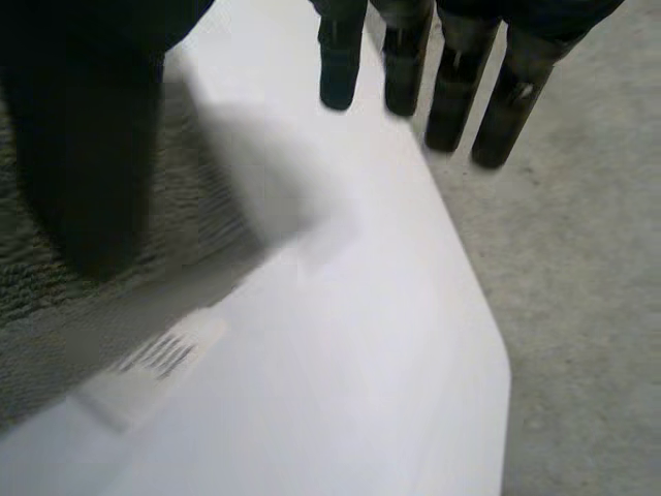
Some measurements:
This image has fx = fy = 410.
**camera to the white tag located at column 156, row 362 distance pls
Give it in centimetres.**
13.5

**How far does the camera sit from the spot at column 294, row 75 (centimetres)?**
29.6

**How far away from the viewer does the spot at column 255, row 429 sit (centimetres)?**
15.9

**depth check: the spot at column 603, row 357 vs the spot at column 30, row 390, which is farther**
spot at column 603, row 357

